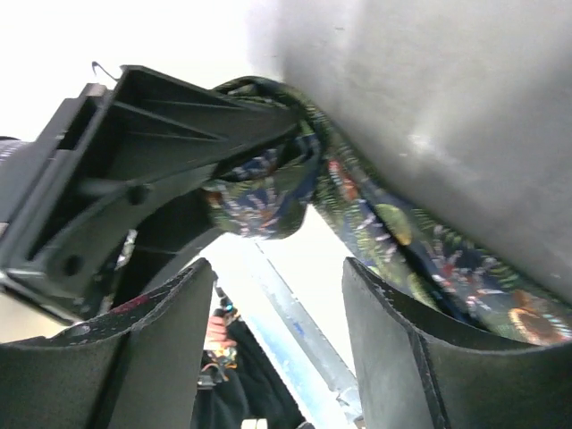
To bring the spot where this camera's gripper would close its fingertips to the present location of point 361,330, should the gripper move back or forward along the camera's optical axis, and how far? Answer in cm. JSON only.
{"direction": "back", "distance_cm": 3.6}

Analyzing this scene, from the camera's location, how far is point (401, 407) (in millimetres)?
77

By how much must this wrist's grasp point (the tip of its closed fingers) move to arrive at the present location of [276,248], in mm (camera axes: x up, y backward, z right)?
(-9, -181, -5)

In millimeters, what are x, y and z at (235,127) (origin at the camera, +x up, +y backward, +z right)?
(38, -149, -22)

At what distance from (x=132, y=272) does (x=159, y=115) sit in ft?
0.238

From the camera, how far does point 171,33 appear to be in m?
0.285

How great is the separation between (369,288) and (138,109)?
0.113 m

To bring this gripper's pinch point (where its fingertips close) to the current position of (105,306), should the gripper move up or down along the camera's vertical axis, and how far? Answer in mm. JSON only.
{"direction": "down", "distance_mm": 19}

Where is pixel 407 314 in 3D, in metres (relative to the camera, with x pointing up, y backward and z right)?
(-0.025, -0.089, 0.031)

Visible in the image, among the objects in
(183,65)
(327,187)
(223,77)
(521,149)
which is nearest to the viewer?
(521,149)

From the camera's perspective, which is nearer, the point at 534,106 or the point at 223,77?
the point at 534,106

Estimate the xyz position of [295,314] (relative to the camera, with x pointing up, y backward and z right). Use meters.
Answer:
(-0.107, -0.387, 0.010)

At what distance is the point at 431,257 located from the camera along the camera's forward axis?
13.2 centimetres

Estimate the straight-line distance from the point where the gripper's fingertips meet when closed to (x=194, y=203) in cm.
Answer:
5.5

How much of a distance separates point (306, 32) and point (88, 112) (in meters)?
0.096

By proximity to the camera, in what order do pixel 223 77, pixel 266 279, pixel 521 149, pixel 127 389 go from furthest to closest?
pixel 266 279 → pixel 223 77 → pixel 521 149 → pixel 127 389

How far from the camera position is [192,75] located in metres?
0.288

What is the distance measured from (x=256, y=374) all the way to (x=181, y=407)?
37.03 inches

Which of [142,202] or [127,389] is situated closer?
[127,389]

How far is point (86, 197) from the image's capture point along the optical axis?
0.121 metres

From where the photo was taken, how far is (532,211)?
0.301 ft

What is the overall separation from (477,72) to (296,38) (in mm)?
81

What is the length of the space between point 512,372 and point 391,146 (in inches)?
3.69

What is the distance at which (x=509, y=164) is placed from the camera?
0.091 metres

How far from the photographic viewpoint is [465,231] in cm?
11.6

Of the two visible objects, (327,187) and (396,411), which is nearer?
(396,411)

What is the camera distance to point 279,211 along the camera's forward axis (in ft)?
0.512
